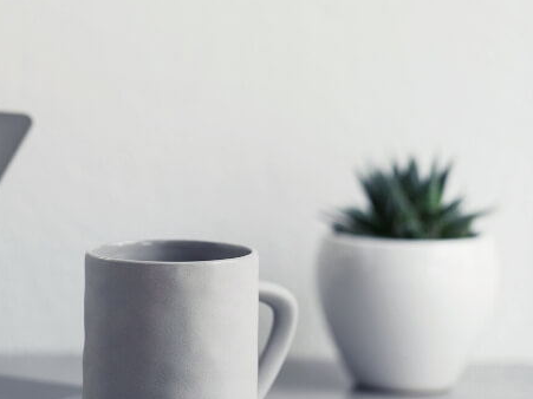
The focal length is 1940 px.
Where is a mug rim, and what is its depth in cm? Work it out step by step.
Pixel: (194, 243)
Opposite edges: (86, 252), (254, 250)
Apparent size = √((254 − 86)² + (252 − 250)²) = 168 px
Physical size ≈ 8.2 cm
Depth = focal length × physical size ÷ apparent size = 1940 × 8.2 ÷ 168 = 94.7 cm
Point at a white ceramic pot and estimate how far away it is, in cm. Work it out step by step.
Pixel: (405, 306)
Opposite edges: (323, 306), (491, 306)
Apparent size = 491 − 323 = 168 px
Physical size ≈ 9.9 cm
Depth = focal length × physical size ÷ apparent size = 1940 × 9.9 ÷ 168 = 114.3 cm
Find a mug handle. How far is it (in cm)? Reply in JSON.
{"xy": [277, 333], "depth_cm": 97.8}
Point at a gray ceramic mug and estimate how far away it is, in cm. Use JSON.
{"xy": [177, 361], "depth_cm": 89.3}
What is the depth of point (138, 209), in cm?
126.7
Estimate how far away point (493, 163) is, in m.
1.28
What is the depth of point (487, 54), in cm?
128.2
